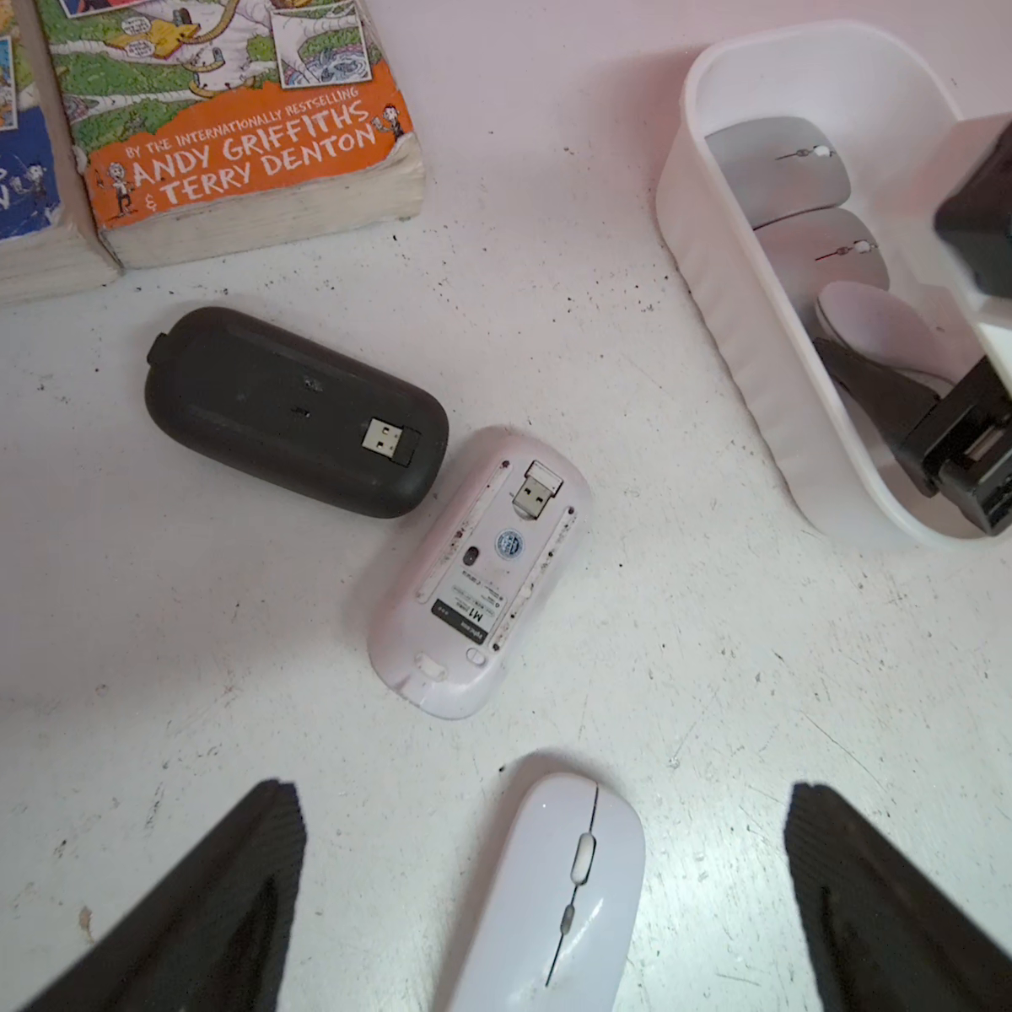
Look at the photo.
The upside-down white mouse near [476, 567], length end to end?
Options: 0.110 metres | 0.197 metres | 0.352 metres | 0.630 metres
0.110 metres
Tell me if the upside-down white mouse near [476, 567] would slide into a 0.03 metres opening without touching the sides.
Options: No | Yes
No
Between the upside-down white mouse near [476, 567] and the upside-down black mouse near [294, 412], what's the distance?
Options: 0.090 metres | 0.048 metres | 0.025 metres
0.090 metres
